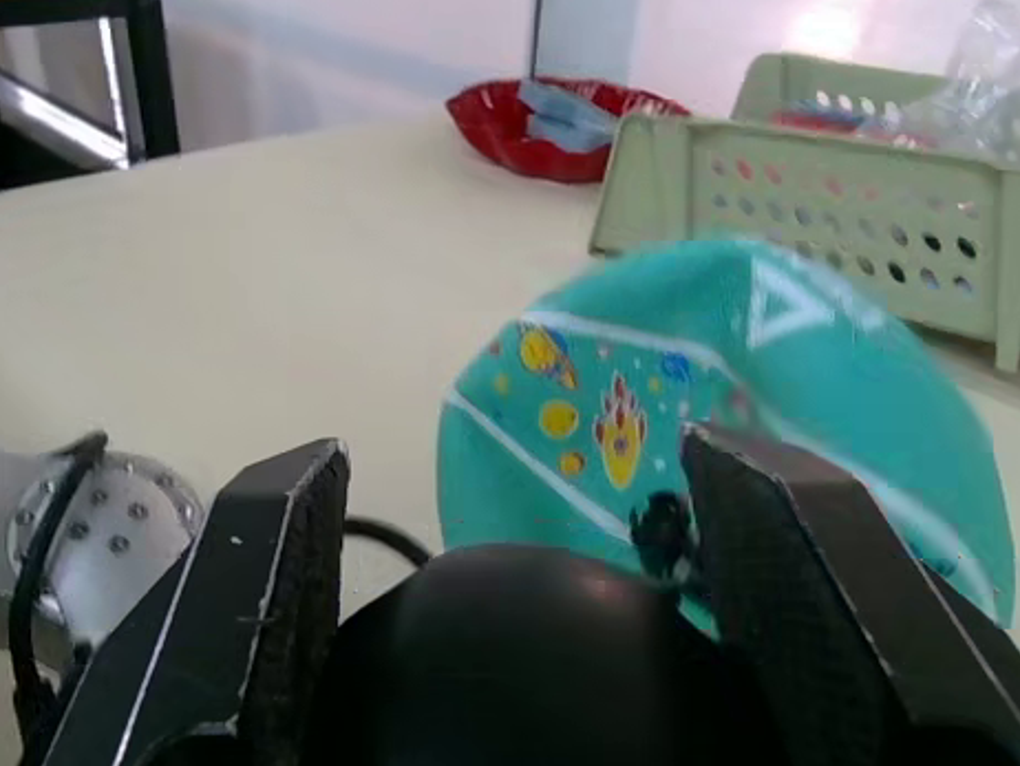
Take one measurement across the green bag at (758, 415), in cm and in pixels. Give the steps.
Real size: about 15.5 cm
Edges: (462, 374), (989, 448)
Apparent size = sqrt((989 - 462)^2 + (448 - 374)^2) = 532 px
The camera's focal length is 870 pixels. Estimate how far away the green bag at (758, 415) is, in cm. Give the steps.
Distance from the camera = focal length * real size / apparent size = 870 * 15.5 / 532 = 25.3 cm
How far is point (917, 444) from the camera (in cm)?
22.2
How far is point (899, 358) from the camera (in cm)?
23.0
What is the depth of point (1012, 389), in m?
0.480
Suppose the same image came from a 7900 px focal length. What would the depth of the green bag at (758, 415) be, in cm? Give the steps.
Distance from the camera = focal length * real size / apparent size = 7900 * 15.5 / 532 = 230.2 cm
